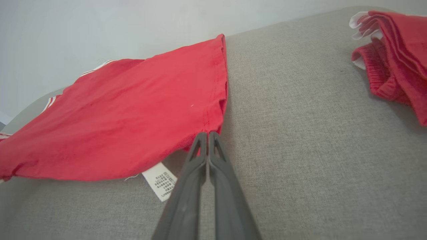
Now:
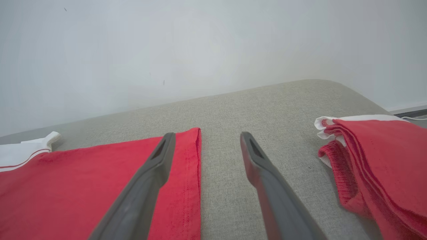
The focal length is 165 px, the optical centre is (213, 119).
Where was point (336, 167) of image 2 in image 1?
[370, 63]
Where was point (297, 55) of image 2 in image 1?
out of view
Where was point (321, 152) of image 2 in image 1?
[354, 54]
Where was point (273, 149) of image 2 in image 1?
[304, 61]
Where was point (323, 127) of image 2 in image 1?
[359, 24]
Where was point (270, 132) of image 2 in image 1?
[301, 49]
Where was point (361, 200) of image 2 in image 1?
[393, 82]
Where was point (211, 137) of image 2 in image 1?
[241, 59]
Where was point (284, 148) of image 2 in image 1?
[315, 59]
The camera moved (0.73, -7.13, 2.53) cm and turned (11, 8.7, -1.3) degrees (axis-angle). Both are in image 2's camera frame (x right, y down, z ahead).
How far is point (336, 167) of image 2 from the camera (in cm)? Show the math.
Same point in image 1: (370, 63)
Lens distortion: too large to triangulate
Depth by eye ≈ 17.2 cm
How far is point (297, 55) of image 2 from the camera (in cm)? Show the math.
Same point in image 1: out of view, so can't triangulate
Depth by eye ≈ 48.8 cm
